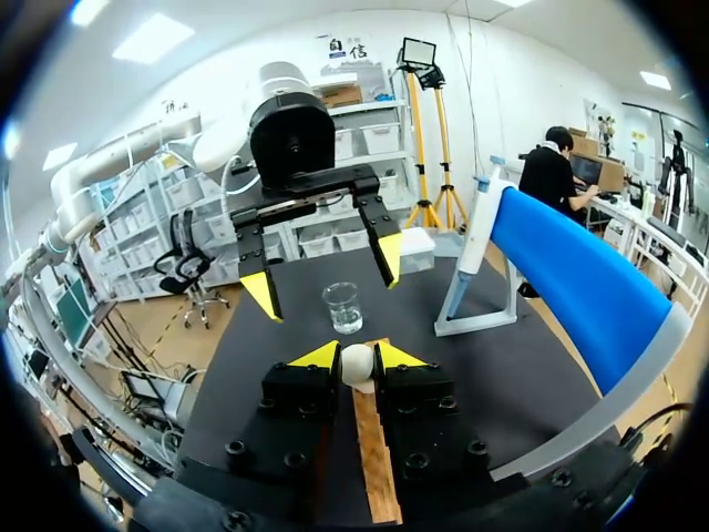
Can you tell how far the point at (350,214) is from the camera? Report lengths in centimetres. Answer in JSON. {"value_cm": 185.9}
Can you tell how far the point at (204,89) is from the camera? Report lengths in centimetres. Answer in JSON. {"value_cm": 158.9}
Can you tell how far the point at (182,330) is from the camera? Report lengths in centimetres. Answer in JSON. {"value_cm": 164.0}
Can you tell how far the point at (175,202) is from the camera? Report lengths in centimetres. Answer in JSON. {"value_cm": 163.9}
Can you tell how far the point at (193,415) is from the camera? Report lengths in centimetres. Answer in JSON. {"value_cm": 27.5}
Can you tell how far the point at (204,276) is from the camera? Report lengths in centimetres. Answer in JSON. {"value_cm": 206.8}
